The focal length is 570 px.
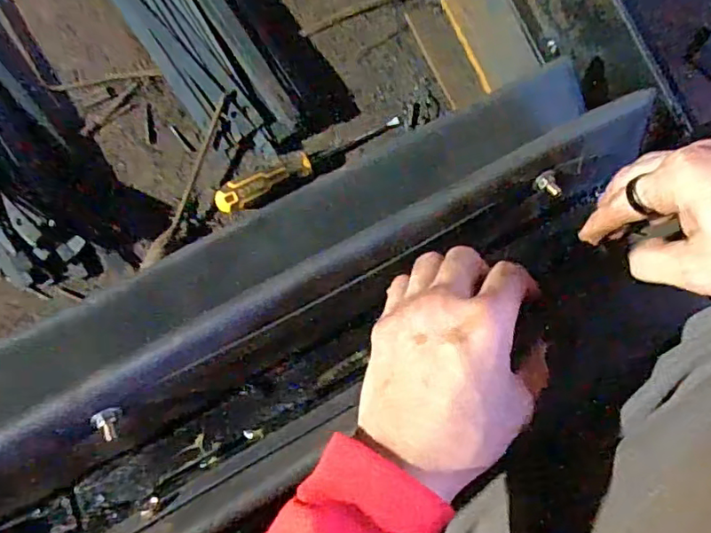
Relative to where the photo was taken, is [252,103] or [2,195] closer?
[2,195]

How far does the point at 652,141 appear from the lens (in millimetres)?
422

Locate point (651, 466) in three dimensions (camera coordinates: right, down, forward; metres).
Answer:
(0.147, 0.100, 0.281)

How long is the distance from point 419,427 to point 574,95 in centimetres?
28.6

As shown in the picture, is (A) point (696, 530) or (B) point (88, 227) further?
(B) point (88, 227)

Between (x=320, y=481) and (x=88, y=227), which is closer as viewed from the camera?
(x=320, y=481)

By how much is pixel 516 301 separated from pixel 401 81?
45.3 cm

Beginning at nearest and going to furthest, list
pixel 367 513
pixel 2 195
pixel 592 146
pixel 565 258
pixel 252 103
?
pixel 367 513 < pixel 592 146 < pixel 565 258 < pixel 2 195 < pixel 252 103

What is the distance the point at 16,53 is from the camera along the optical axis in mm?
605

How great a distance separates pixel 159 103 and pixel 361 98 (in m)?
0.223

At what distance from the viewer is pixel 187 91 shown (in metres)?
0.616

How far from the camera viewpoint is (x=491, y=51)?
62.5cm

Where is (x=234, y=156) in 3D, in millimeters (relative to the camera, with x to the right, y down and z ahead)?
(-131, -119, 623)

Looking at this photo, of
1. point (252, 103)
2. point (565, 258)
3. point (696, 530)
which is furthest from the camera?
point (252, 103)

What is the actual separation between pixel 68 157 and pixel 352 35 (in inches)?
13.26

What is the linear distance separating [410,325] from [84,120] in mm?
497

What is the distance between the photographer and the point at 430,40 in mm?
666

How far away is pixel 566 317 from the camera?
388 millimetres

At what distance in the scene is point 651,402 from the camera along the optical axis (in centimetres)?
29.3

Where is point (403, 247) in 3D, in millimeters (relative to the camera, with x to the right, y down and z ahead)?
(28, -11, 338)

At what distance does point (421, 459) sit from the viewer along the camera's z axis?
0.798 ft

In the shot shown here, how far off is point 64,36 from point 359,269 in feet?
1.618

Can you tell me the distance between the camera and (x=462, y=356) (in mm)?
254
